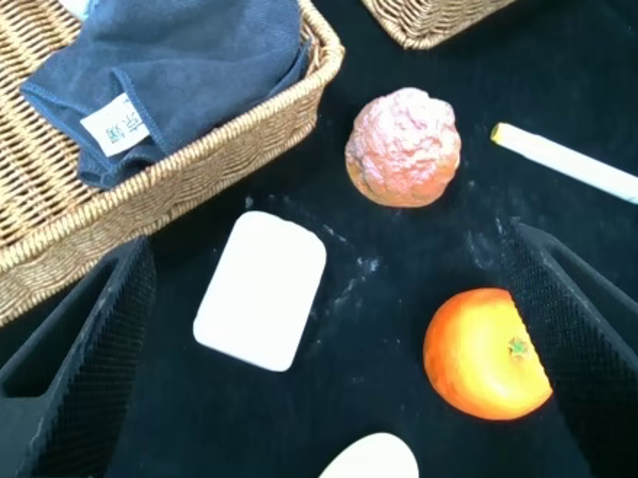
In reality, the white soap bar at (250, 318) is 6cm wide.
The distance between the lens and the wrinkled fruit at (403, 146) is 28cm.
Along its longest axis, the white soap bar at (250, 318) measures 8cm.
